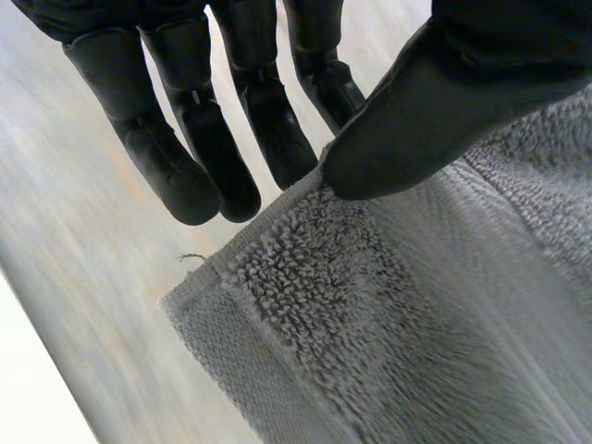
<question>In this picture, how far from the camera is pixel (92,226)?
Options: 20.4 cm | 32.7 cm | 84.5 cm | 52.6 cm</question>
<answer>52.6 cm</answer>
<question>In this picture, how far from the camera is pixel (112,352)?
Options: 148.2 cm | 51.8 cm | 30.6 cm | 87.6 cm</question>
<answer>51.8 cm</answer>
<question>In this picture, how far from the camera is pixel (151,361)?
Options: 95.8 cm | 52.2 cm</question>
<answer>52.2 cm</answer>
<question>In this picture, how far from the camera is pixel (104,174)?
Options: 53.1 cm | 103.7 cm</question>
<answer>53.1 cm</answer>
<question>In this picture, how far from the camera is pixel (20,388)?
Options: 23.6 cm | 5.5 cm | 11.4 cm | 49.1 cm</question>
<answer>49.1 cm</answer>
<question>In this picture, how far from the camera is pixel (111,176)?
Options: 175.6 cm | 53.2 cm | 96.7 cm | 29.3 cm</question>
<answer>53.2 cm</answer>
